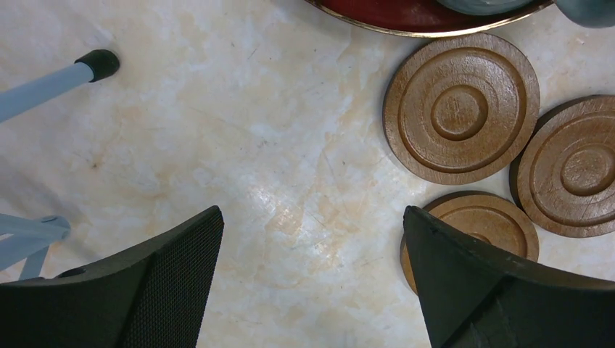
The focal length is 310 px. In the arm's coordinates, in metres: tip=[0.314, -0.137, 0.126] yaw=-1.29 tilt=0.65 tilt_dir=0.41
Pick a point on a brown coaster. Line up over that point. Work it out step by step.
Brown coaster: at (460, 112)
Where the gripper would land: (325, 168)
Gap right in the image ≈ 0.100 m
Gap up in the image ≈ 0.046 m
Image right, in the arm's axes = (cos(yaw), sin(yaw)) = (cos(-1.29), sin(-1.29)) = (0.277, -0.961)
Image up, in the arm's axes = (-sin(yaw), cos(yaw)) = (0.961, 0.277)
Move = gap right × image right + gap up × image up = 0.100 × (0.277, -0.961) + 0.046 × (0.961, 0.277) = (0.072, -0.083) m
Goal = tip + move = (0.314, -0.137) + (0.072, -0.083) = (0.386, -0.220) m
Length of the move = √(0.072² + (-0.083)²) = 0.110 m
Lined up before moving (within 0.02 m)? 0.110 ≥ 0.02, so no
